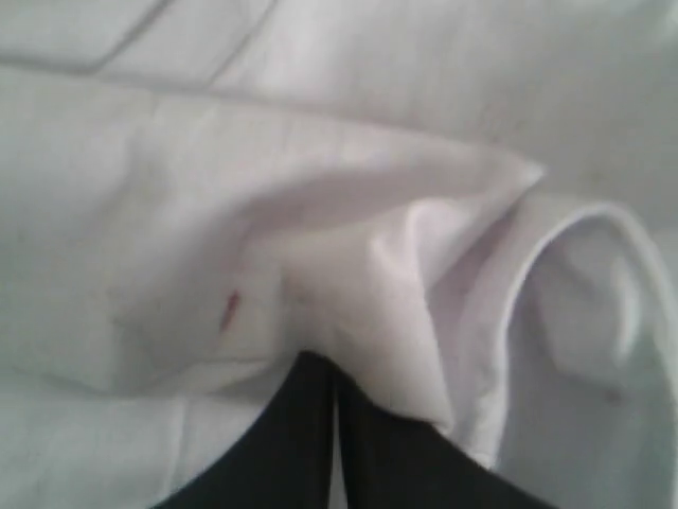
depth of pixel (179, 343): 5 inches.
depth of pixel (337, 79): 5 inches.
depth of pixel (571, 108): 5 inches.
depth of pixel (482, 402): 5 inches.
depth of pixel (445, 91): 5 inches.
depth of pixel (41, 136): 5 inches.
